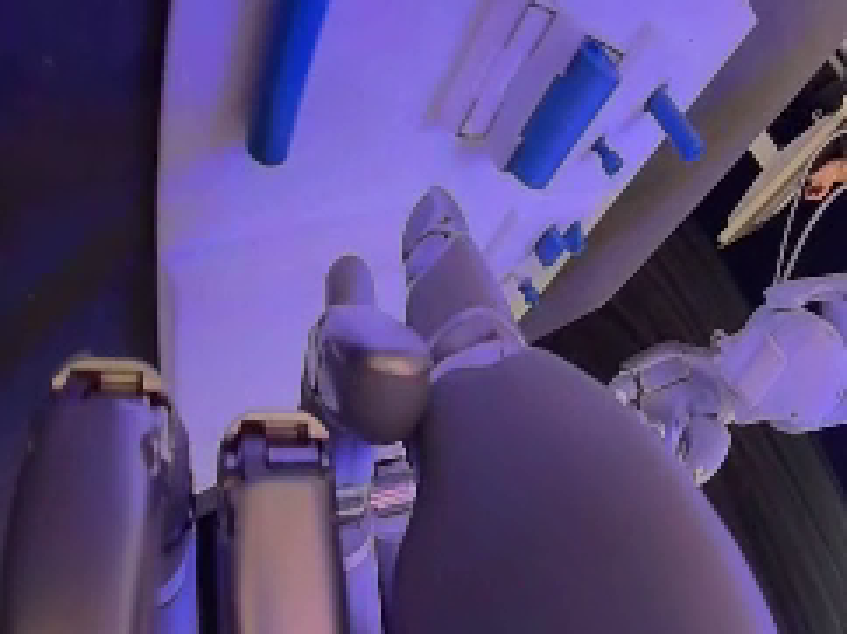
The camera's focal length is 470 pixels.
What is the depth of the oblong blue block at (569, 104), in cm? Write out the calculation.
True span ≈ 6.4 cm
Edges: (519, 181), (608, 47)
Span in the image = √((608 - 519)² + (181 - 47)²) = 161 px
Distance = focal length × true span / span in the image = 470 × 6.4 / 161 = 18.7 cm
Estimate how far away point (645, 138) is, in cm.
33.3
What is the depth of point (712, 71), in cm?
31.0
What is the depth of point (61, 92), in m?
0.084
